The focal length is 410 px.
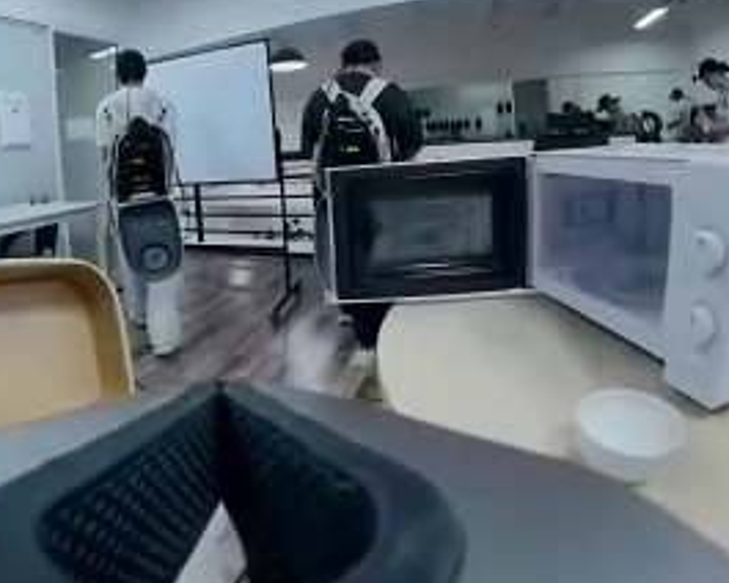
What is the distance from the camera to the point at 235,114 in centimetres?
228.9

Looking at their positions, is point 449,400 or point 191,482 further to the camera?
point 449,400

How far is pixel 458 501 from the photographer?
0.242 feet

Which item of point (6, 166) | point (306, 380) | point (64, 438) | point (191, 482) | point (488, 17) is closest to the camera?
point (64, 438)

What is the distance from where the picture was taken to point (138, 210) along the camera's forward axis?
171.3cm

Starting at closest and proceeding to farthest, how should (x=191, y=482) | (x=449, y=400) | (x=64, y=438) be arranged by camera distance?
(x=64, y=438) < (x=191, y=482) < (x=449, y=400)

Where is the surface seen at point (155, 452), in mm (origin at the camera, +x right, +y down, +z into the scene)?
(-41, 36, 82)

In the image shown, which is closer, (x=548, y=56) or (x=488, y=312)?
(x=488, y=312)

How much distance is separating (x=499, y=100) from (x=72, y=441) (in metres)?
4.75

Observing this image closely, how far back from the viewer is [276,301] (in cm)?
284.5

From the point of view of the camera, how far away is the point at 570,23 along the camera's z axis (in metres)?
3.68

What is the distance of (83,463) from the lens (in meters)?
0.07

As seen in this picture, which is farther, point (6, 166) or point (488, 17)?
point (488, 17)

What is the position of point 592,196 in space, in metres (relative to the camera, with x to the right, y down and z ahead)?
(0.434, -0.155, 0.773)

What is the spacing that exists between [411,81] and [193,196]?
103.75 inches

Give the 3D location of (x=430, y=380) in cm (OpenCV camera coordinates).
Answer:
(8.3, 11.1, 55.2)

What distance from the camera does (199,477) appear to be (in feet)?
0.33

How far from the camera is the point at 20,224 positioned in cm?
191.0

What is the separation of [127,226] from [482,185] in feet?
5.35

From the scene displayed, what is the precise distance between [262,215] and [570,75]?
11.304 feet

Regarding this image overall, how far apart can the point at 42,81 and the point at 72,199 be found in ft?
3.64

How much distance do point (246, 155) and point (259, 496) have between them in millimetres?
2522

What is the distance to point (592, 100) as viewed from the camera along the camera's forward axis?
156.06 inches
